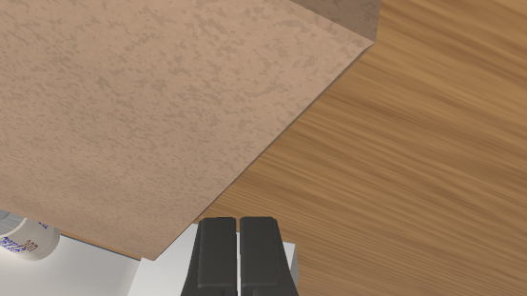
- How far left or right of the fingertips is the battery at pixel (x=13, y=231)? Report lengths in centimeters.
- 12.7 cm left
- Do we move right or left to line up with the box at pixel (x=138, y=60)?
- Left
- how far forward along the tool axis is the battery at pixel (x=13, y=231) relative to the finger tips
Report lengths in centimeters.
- 7.2 cm
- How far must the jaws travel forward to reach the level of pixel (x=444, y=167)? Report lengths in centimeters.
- 1.0 cm
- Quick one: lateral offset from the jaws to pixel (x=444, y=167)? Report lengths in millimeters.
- 56 mm right
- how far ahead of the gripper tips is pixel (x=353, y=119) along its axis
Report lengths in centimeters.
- 1.3 cm
